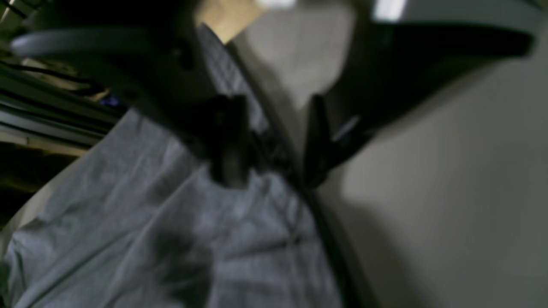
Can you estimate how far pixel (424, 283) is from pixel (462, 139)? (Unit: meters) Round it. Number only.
0.07
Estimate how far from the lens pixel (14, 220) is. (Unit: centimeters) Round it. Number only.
33
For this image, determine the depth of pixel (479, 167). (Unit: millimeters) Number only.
107
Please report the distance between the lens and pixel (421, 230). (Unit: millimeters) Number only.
110
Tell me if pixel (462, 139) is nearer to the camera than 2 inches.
no
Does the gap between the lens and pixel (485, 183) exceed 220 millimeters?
no
